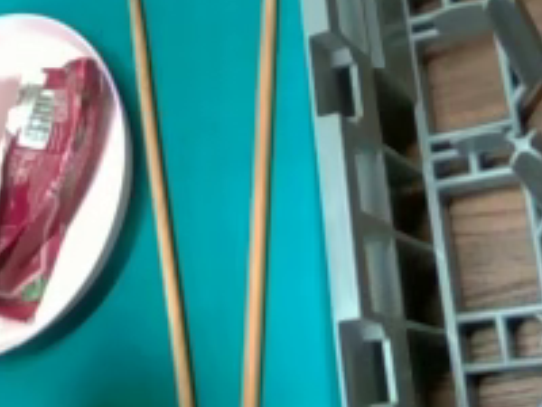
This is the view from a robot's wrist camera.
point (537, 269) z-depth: 13 in
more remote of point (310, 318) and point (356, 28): point (310, 318)
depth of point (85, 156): 17 in
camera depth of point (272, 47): 16 in
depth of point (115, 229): 17 in
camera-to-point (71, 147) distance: 17 in
